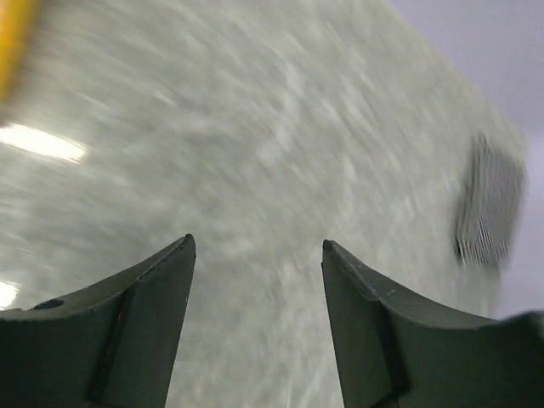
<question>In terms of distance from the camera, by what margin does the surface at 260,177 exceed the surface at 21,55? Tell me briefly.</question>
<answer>Around 12.5 centimeters deeper.</answer>
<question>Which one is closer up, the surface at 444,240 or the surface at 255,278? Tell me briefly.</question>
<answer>The closer one is the surface at 255,278.</answer>
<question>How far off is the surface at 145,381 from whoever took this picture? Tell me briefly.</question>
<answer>Roughly 9.4 centimeters from the viewpoint.</answer>
